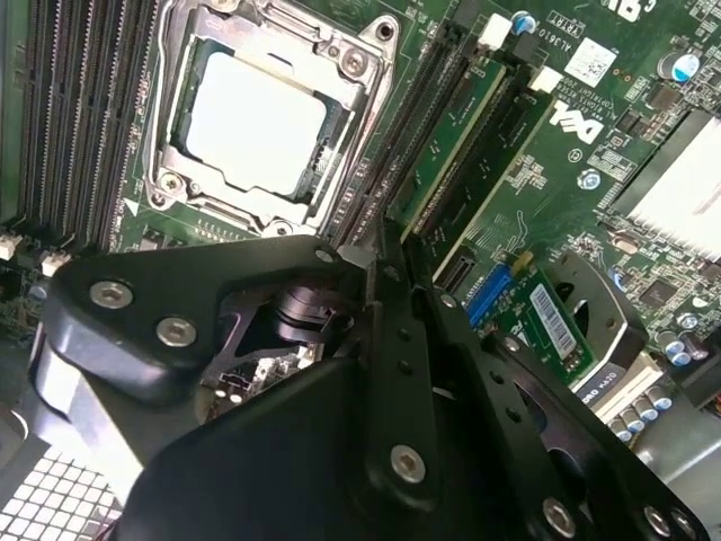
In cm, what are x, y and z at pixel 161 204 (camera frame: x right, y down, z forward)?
(-8.1, -2.6, 18.3)

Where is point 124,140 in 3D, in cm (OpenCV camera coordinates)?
(-8.9, -4.8, 16.8)

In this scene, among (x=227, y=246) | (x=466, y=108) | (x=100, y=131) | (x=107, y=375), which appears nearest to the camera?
(x=107, y=375)

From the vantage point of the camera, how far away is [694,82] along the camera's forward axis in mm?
150

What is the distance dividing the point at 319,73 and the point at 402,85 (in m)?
0.029

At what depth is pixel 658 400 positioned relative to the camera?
215 mm

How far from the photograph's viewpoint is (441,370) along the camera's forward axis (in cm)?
10.7

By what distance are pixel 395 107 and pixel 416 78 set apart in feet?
0.039

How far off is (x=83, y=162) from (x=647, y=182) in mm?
213

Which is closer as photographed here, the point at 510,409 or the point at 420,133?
the point at 510,409

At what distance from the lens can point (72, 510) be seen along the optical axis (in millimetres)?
185

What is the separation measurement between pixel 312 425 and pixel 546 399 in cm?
6.3

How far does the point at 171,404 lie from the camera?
7.2 cm

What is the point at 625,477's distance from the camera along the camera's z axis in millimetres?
88

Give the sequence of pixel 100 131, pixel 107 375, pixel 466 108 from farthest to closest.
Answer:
pixel 100 131 → pixel 466 108 → pixel 107 375

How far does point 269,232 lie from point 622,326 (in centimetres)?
12.9

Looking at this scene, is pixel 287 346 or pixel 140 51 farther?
pixel 140 51

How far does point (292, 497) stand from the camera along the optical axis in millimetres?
60

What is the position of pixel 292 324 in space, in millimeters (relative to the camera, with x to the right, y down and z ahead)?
(-17, 14, 113)

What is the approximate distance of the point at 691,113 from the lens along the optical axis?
0.153 metres

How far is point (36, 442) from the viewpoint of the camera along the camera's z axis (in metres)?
0.199

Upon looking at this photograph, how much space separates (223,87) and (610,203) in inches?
5.94

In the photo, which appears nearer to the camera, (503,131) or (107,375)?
(107,375)
